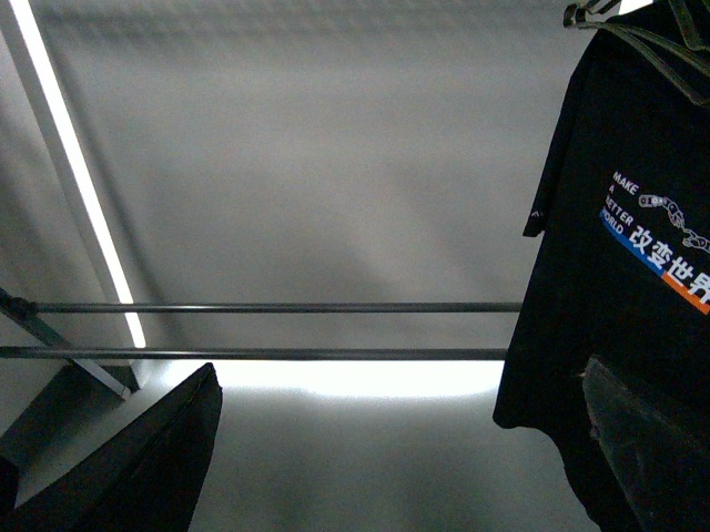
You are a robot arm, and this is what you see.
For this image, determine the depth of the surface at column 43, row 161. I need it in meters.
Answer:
1.138
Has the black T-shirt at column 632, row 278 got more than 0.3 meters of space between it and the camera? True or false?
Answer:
True
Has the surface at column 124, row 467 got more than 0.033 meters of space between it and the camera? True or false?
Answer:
True
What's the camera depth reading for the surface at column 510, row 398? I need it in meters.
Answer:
0.832
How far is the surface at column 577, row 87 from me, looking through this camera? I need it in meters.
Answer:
0.584
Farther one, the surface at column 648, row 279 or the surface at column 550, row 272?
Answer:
surface at column 550, row 272
